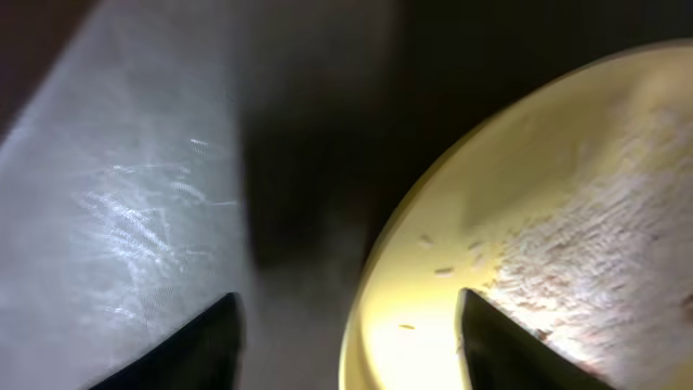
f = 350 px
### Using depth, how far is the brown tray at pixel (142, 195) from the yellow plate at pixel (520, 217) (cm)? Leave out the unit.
10.7

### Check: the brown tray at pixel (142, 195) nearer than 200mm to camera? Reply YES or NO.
YES

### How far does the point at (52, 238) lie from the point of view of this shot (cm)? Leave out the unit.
9.6

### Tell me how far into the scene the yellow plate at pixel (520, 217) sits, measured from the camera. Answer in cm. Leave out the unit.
10.0

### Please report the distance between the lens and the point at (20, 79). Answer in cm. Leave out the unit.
8.2

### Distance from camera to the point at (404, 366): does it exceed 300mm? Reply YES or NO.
NO

